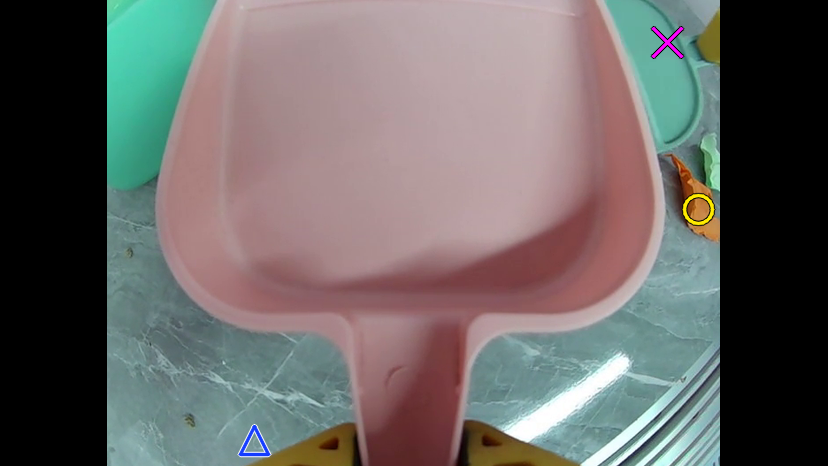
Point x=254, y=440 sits 243 mm from the camera.
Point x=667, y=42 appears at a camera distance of 174 mm.
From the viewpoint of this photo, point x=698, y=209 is 308 mm away.
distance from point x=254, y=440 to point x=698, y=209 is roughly 485 mm
